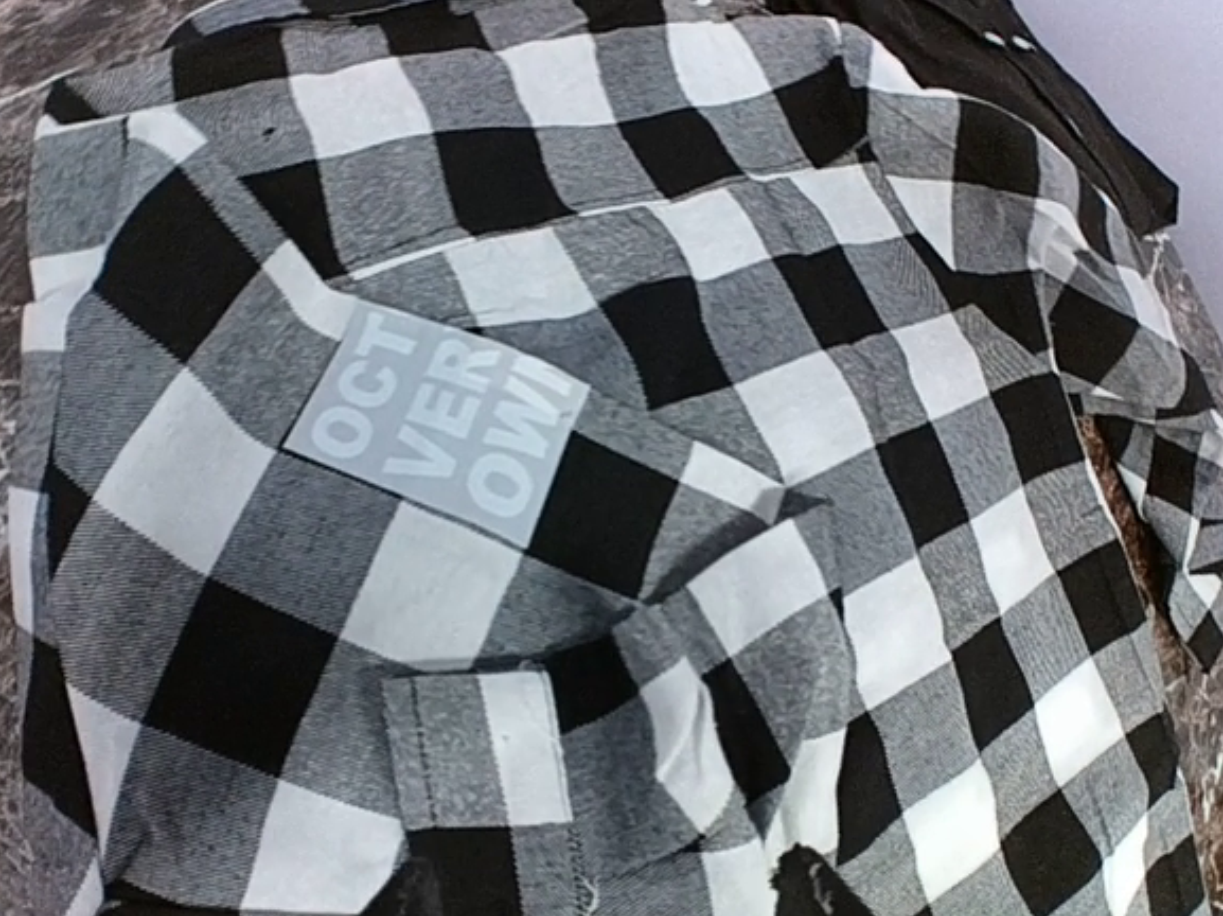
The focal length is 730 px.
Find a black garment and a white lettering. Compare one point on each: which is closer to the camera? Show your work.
Black garment: pixel (963, 43), depth ≈ 30.3 cm
White lettering: pixel (497, 469), depth ≈ 19.0 cm
Comparison: 19.0 < 30.3
Answer: white lettering
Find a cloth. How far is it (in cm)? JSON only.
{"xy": [774, 308], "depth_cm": 24.6}
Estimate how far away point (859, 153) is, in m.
0.273
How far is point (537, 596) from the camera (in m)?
0.190
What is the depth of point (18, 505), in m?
0.141
